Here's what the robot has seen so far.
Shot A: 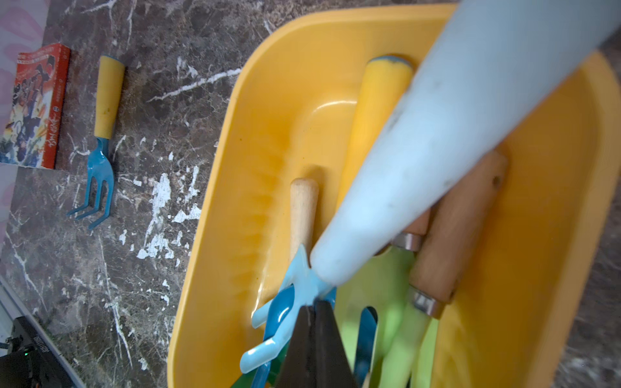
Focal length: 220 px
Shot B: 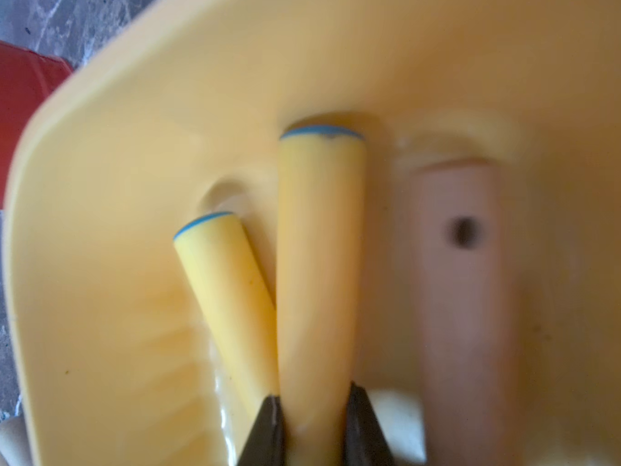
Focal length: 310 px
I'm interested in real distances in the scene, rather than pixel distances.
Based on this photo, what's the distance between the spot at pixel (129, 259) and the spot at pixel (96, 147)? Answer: approximately 4.2 centimeters
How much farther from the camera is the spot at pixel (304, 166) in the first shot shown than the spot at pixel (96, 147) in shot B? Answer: 9.1 centimeters
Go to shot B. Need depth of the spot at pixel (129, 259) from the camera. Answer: approximately 11.1 centimeters
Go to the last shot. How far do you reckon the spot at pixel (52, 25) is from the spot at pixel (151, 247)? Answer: approximately 18.4 centimeters
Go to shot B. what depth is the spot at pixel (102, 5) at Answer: approximately 16.5 centimeters
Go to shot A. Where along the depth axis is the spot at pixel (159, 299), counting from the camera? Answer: approximately 24.7 centimeters
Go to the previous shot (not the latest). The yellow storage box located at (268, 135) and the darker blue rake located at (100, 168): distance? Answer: approximately 29.9 centimeters
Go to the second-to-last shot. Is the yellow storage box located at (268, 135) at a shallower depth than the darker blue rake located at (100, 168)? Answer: yes
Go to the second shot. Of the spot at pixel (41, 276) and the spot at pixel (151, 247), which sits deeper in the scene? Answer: the spot at pixel (151, 247)
